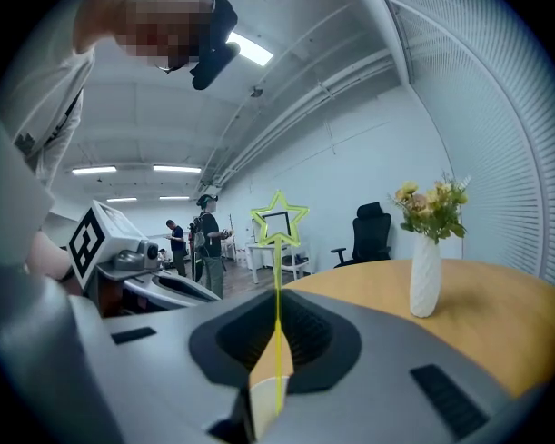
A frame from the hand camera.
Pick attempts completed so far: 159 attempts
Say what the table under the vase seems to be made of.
The table seems to be made of wood.
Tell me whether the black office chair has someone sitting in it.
No, the black office chair is empty.
Can you see whether the star stick seen at [278, 218] or the surface at [162, 194] is farther from the camera?
the surface at [162, 194]
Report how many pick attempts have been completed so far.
159 attempts
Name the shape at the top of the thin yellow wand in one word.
Star
Judging by depth only, is the surface at [356, 200] nearer to the viewer than the surface at [322, 264]? Yes or no?
yes
